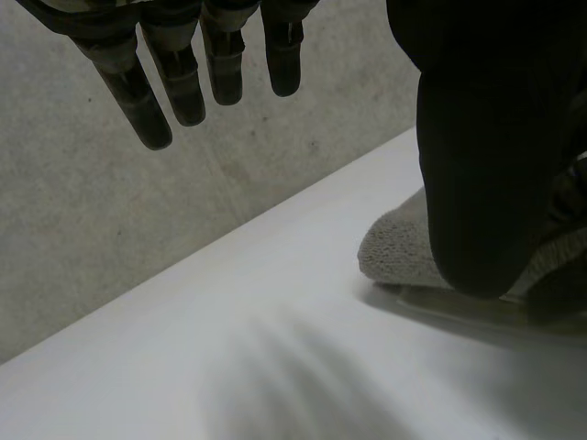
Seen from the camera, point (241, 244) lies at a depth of 24.4 in.
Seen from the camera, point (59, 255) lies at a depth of 23.5 in.
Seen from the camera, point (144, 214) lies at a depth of 25.5 in.
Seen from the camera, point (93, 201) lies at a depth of 24.0 in.
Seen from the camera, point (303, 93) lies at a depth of 29.6 in.
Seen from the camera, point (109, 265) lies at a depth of 24.9 in.
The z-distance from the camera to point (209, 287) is 19.8 in.
